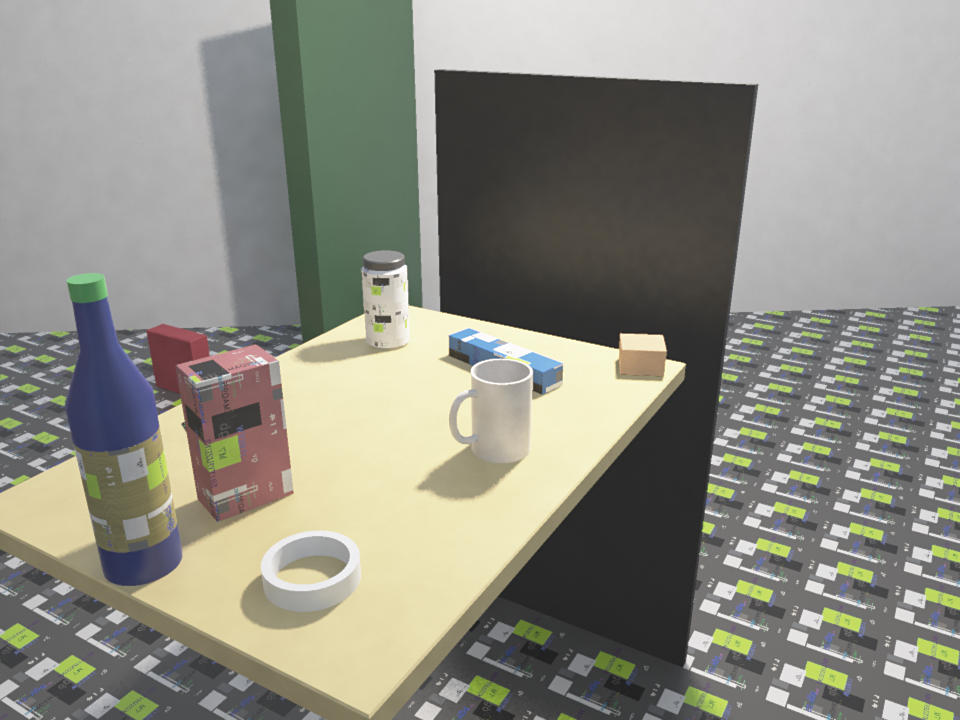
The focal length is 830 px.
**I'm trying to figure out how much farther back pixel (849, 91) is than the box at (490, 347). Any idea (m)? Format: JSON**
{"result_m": 2.07}

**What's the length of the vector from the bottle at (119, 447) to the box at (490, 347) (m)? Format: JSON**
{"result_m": 0.62}

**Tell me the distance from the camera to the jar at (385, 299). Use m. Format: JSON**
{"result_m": 1.30}

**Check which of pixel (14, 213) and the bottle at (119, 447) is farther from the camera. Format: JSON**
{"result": "pixel (14, 213)"}

